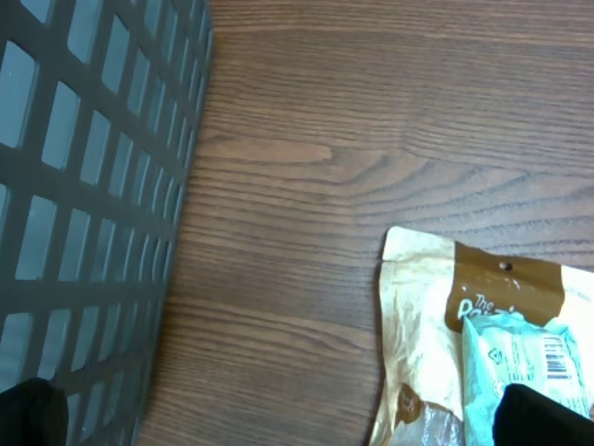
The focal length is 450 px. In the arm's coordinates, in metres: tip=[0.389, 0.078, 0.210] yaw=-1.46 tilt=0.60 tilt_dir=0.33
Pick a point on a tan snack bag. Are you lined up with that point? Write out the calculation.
Tan snack bag: at (449, 282)
Going straight down, the gripper lands at: (313, 336)
Error right in the image ≈ 0.085 m
Error up in the image ≈ 0.037 m
Image right, in the arm's axes = (cos(yaw), sin(yaw)) = (cos(-1.46), sin(-1.46)) = (0.111, -0.994)
Image up, in the arm's axes = (-sin(yaw), cos(yaw)) = (0.994, 0.111)
Move = error right × image right + error up × image up = 0.085 × (0.111, -0.994) + 0.037 × (0.994, 0.111) = (0.046, -0.080) m
Goal = tip + move = (0.389, 0.078) + (0.046, -0.080) = (0.435, -0.002) m
Distance to move = √(0.046² + (-0.080)²) = 0.092 m
Lined up (within 0.02 m)? 0.092 ≥ 0.02, so no
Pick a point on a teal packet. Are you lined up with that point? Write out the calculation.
Teal packet: at (519, 351)
Going straight down, the gripper lands at: (313, 336)
Error right in the image ≈ 0.116 m
Error up in the image ≈ -0.003 m
Image right, in the arm's axes = (cos(yaw), sin(yaw)) = (cos(-1.46), sin(-1.46)) = (0.111, -0.994)
Image up, in the arm's axes = (-sin(yaw), cos(yaw)) = (0.994, 0.111)
Move = error right × image right + error up × image up = 0.116 × (0.111, -0.994) + (-0.003) × (0.994, 0.111) = (0.010, -0.116) m
Goal = tip + move = (0.389, 0.078) + (0.010, -0.116) = (0.399, -0.038) m
Distance to move = √(0.010² + (-0.116)²) = 0.116 m
Lined up (within 0.02 m)? 0.116 ≥ 0.02, so no
